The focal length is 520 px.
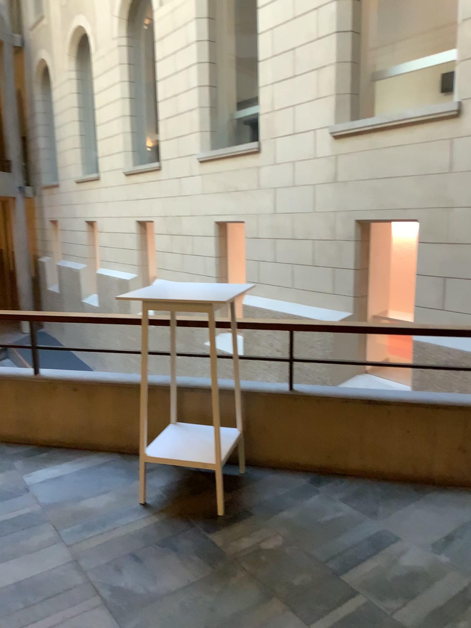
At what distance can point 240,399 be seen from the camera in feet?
10.9

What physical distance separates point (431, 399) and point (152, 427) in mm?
1718

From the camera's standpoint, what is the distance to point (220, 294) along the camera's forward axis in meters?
2.80

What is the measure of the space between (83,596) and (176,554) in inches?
17.7

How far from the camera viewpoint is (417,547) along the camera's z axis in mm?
2477

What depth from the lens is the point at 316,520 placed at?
271 centimetres

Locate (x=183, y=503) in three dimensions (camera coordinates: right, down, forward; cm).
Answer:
(-28, 108, 287)

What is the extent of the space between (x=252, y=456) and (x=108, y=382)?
3.57 feet

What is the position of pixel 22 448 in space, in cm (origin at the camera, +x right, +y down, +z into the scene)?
(-147, 98, 361)

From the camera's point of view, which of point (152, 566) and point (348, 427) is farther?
point (348, 427)

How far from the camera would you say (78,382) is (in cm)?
357

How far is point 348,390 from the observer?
3.21 meters

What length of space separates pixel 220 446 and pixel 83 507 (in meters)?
0.82

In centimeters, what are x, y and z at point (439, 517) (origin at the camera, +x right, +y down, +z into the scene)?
(106, 110, 271)

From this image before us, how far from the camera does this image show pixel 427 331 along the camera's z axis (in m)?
3.05

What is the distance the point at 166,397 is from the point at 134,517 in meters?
0.84

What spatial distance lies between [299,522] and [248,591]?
563 mm

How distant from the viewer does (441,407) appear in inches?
119

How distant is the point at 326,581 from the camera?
2.27 m
